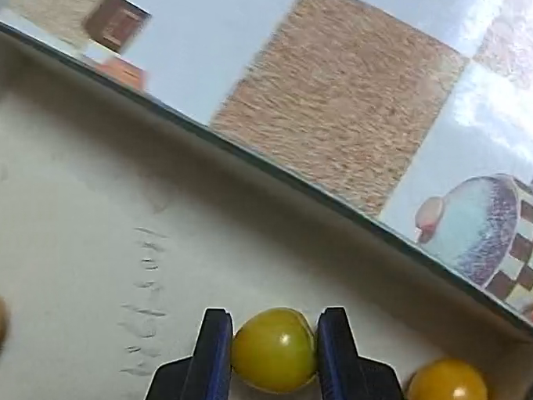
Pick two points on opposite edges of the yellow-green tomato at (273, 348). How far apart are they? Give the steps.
Real size: about 2.2 cm
Opposite edges: (273, 308), (273, 392)
Size in pixels = 392 - 308 = 84 px
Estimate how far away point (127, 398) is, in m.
0.137
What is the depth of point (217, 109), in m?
0.154
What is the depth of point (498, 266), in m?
0.128
